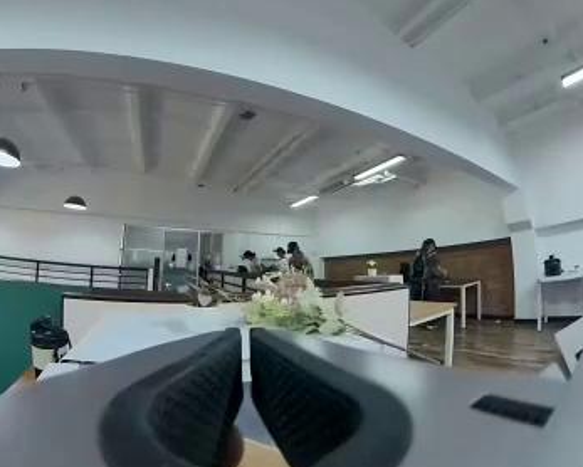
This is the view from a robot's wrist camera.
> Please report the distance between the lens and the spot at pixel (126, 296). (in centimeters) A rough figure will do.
81 centimeters.
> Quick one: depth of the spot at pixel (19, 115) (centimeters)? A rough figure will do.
232 centimeters.
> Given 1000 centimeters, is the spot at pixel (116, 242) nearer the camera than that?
Yes.
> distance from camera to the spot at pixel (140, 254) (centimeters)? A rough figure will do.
453 centimeters.
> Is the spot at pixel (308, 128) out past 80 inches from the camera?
Yes.
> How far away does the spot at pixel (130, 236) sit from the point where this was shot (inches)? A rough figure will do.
175 inches.
